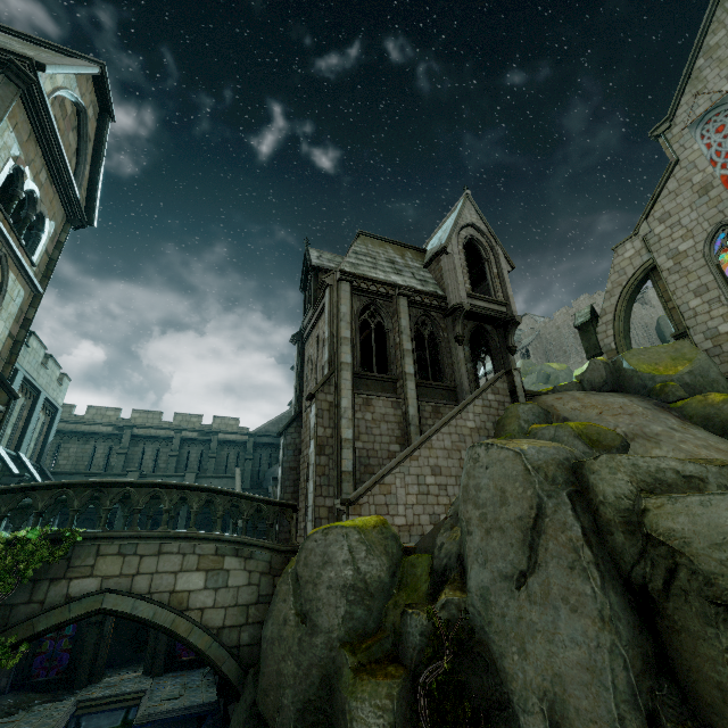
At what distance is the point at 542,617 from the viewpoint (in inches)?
225

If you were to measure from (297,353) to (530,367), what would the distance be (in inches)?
1232

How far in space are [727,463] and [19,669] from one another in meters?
29.9

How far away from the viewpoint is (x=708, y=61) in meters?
18.4

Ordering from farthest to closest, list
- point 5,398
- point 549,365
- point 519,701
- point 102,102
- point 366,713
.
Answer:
point 549,365 → point 102,102 → point 5,398 → point 366,713 → point 519,701

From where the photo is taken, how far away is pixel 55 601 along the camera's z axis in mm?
8000

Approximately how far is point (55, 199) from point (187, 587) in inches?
585

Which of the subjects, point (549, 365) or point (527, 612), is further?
point (549, 365)

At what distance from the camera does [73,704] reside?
55.2 ft

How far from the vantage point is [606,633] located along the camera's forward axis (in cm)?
511

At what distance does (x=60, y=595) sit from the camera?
8070mm

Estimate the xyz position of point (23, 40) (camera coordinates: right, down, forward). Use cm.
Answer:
(-1264, -1200, 1350)

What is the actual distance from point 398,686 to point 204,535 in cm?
582

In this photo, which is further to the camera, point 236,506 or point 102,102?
point 102,102

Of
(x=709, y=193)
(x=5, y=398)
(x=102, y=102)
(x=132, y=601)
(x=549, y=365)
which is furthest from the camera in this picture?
(x=549, y=365)

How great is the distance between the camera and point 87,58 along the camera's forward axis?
1416 cm

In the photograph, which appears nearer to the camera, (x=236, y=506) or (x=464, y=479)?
(x=464, y=479)

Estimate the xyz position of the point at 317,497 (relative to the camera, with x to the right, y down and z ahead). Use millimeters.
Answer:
(-1760, 5106, 13906)

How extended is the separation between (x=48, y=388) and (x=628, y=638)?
27.4 metres

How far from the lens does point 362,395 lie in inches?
647

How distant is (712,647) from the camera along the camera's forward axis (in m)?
4.53

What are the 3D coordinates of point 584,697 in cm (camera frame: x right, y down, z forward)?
(306, 464, 506)

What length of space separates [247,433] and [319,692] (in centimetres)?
2597
